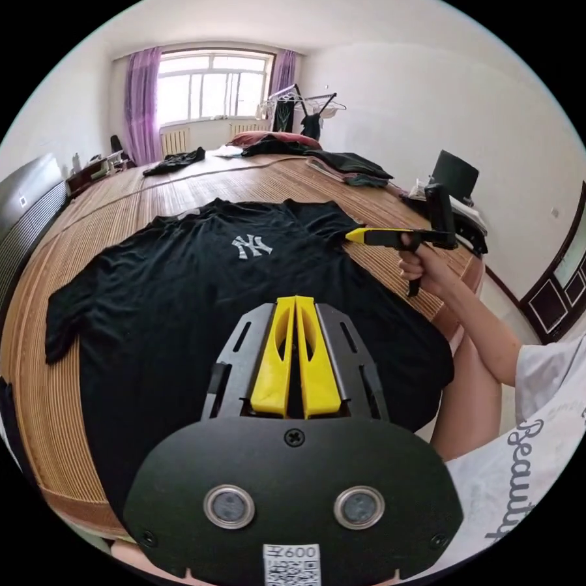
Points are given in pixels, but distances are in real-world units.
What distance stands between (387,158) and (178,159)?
3.123 m

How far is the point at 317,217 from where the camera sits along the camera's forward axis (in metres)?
0.602

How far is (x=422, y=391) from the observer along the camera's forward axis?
26.4 centimetres

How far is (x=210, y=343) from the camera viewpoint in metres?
0.280

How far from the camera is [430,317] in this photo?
0.377 m

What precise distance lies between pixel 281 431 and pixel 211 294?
1.101 feet

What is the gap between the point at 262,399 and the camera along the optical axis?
6.3 centimetres

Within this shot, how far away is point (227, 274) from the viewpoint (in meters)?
0.381

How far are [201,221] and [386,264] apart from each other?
1.899ft

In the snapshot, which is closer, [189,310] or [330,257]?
[189,310]

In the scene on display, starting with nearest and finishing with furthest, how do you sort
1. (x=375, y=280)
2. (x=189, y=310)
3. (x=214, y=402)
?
(x=214, y=402) < (x=189, y=310) < (x=375, y=280)

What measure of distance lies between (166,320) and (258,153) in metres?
1.419

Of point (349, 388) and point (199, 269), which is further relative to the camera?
point (199, 269)

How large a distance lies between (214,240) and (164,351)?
0.312 m

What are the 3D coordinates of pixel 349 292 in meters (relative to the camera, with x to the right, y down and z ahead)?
(0.129, -0.002, 0.409)

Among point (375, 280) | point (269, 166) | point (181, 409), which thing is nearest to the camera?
point (181, 409)

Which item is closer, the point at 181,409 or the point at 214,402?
the point at 214,402

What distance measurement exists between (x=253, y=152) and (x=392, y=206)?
108.5 centimetres

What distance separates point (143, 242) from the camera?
1.427 feet

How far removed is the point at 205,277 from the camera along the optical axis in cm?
36.9

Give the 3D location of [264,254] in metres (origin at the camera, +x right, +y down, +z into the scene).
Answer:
(-0.070, -0.094, 0.440)

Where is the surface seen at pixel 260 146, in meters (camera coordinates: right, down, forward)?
(-0.250, -1.115, 1.137)

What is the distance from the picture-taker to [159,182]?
79.9cm
